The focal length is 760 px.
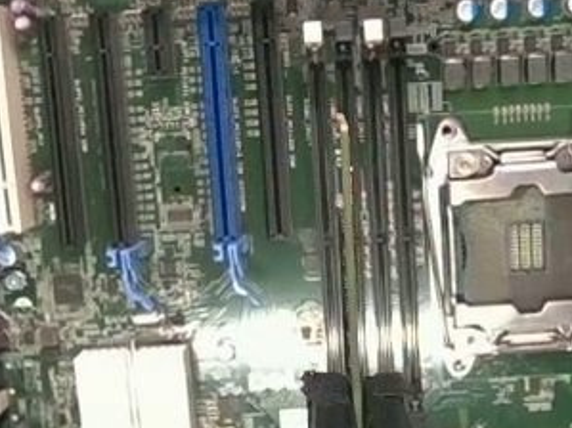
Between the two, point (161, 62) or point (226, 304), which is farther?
point (226, 304)

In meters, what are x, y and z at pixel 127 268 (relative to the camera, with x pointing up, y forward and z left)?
(-0.020, 0.292, 0.060)

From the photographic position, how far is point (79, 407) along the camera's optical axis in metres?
0.319

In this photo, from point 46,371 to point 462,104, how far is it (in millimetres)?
200

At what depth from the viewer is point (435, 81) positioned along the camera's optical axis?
0.935 feet

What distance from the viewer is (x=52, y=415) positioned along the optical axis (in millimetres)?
321

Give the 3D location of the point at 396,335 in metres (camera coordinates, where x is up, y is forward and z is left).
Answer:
(-0.048, 0.302, -0.044)

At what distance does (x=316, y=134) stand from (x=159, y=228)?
7.3cm

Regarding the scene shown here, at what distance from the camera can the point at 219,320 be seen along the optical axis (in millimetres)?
308

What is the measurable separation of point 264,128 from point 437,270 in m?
0.087

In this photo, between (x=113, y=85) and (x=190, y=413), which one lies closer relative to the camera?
(x=113, y=85)

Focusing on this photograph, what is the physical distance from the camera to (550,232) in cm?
29.0

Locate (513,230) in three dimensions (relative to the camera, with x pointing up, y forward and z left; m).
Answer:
(-0.006, 0.291, -0.089)

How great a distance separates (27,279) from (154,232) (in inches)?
2.20

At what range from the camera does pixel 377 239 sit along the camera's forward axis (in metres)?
0.296

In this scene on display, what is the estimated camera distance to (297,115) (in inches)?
11.47

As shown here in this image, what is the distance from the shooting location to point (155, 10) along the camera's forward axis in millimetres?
278

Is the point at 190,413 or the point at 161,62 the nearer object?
the point at 161,62

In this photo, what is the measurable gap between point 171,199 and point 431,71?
11.3cm

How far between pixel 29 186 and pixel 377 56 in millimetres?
143

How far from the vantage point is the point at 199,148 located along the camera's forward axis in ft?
0.973
